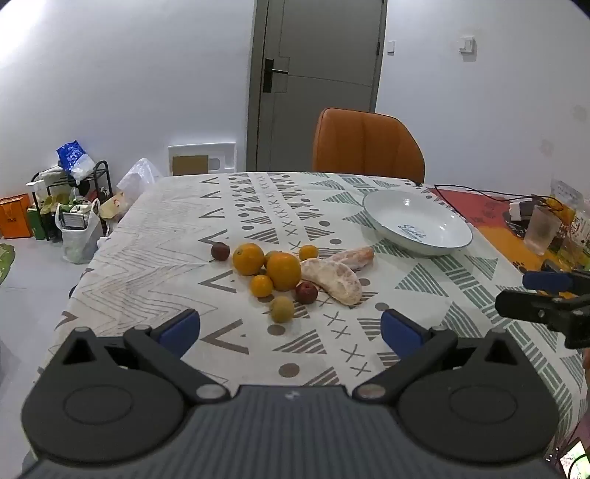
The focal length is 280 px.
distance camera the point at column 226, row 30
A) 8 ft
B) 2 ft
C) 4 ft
C
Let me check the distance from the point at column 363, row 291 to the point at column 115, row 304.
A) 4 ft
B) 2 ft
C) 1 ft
C
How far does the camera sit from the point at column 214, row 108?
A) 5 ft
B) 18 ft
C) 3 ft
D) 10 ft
A
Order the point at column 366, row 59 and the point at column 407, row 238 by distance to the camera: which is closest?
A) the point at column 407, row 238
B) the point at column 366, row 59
A
